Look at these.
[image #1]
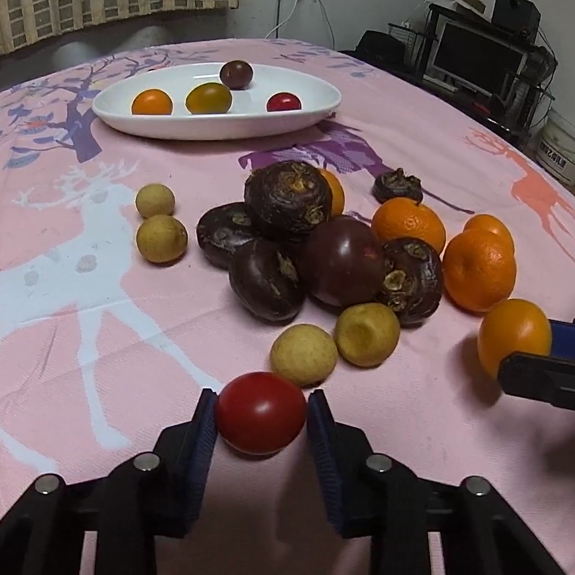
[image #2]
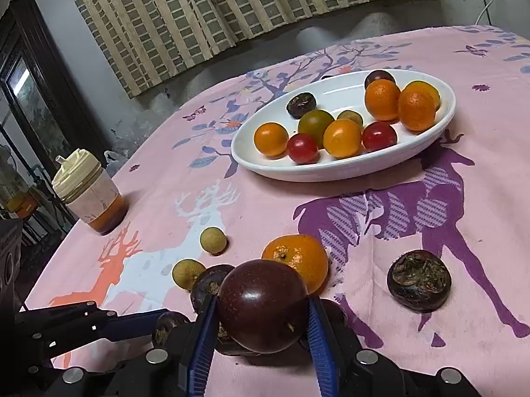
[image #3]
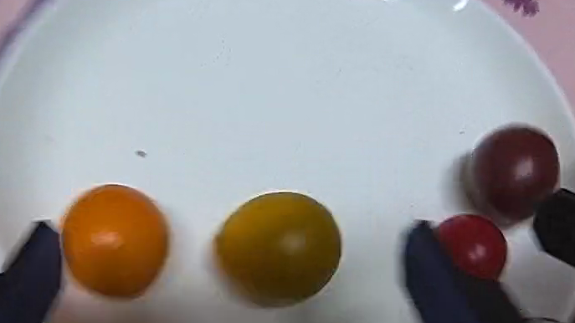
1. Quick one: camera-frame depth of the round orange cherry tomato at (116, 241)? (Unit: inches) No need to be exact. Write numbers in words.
Six inches.
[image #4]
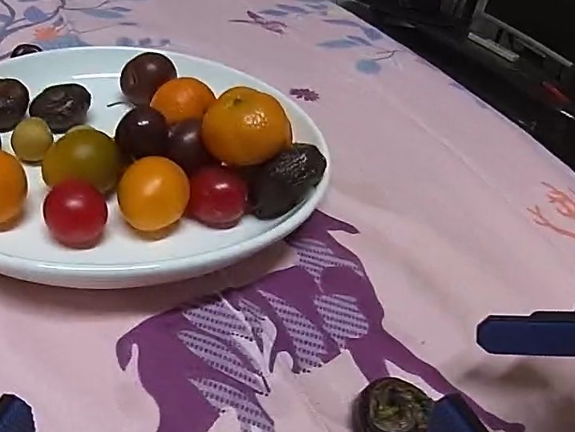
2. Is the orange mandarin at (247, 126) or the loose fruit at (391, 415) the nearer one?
The loose fruit.
